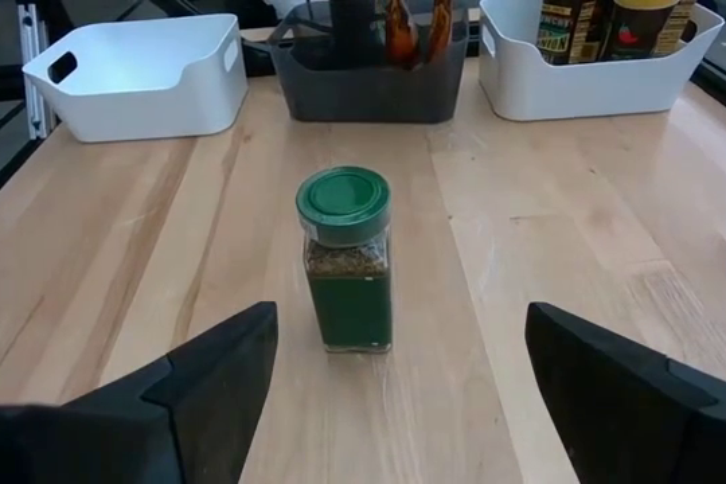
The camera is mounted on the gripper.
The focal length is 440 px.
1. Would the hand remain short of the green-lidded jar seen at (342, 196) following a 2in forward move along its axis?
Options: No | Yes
Yes
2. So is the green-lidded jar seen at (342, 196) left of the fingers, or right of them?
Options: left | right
left
